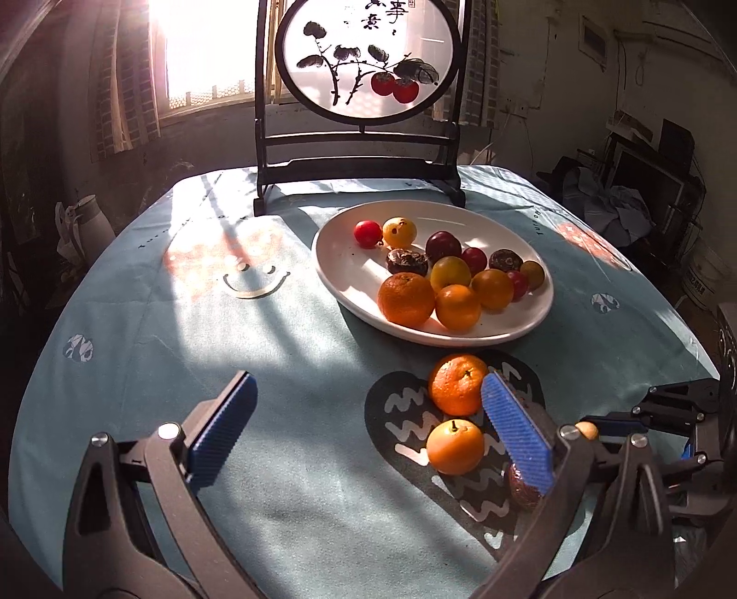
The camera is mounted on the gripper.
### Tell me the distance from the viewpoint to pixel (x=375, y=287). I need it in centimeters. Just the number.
27.6

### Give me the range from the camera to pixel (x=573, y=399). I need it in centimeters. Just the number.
18.5

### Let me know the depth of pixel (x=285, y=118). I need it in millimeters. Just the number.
879

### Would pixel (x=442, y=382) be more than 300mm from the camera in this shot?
No

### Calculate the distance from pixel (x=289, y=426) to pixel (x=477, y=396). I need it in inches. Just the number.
4.9

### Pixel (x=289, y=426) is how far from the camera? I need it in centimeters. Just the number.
16.9

